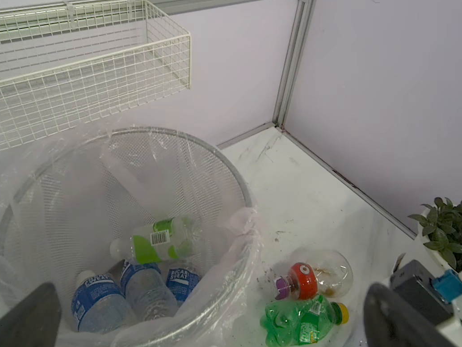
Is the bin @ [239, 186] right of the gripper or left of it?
Should be right.
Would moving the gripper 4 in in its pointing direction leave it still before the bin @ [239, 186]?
yes
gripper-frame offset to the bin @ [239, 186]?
You'd move 1.3 in to the right, 5.2 in down and 9.3 in forward.
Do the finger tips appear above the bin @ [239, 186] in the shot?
No.
